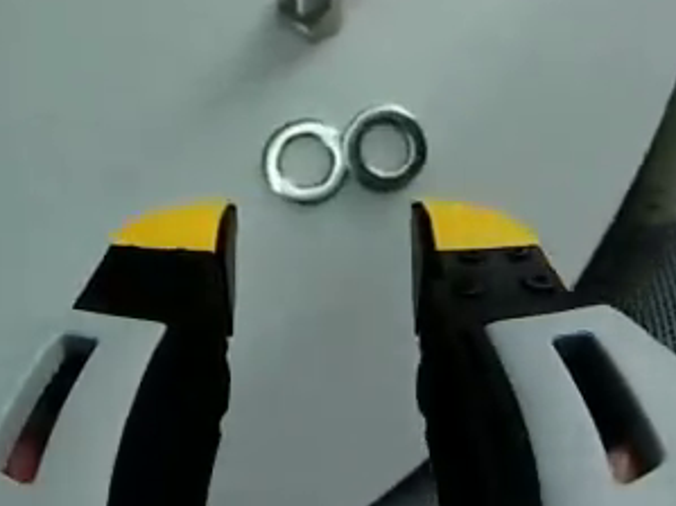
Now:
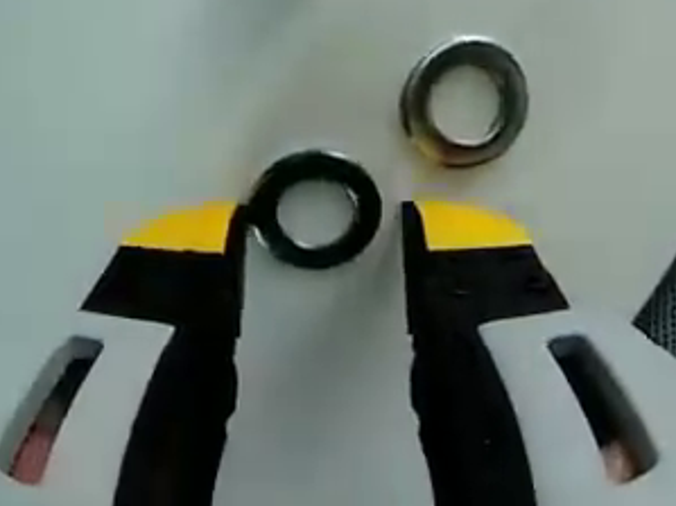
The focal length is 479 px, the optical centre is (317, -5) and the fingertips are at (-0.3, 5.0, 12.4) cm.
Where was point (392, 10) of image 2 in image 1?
[349, 83]
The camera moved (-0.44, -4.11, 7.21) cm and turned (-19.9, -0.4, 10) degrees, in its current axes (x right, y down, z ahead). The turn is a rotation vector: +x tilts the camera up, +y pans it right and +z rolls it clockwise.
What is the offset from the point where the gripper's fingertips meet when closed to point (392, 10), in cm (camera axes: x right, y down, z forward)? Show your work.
In image 1: (349, 83)
Lens distortion: small
Corrected for the turn = (349, 83) rotated by (19.9, 0.4, -10) degrees = (353, -91)
Parallax in y = -91 - 10 = -101 px
Pixels from centre = -91 - (-5) = -86 px
Depth = (focal length · move down - pixels from centre · move ahead) / parallax = (479 · (-4.11) - (-86) · 7.21) / (-101) = (-1968.69 - (-620.06)) / (-101) = -1348.63 / (-101) = 13.4 cm
Right of the camera = (x - centre x) · depth / focal length = (392 - 317) · 13.4 / 479 = 2.1 cm
Down from the camera = (y - centre y) · depth / focal length = (10 - (-5)) · 13.4 / 479 = 0.4 cm
Offset = (right, down, depth) - fingertips = (2.1, 0.4, 13.4) - (-0.3, 5.0, 12.4) = (2.4, -4.6, 1.0) cm
Between the fingers? no
